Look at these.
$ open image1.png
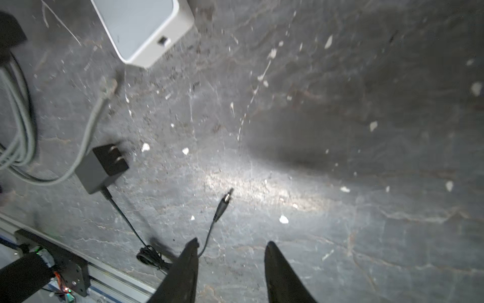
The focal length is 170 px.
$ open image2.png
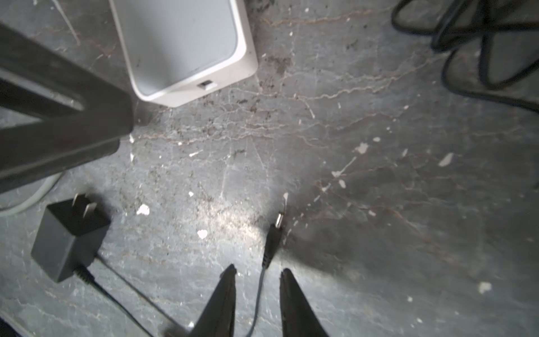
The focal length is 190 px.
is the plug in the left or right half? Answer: left
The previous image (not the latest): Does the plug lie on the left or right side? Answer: left
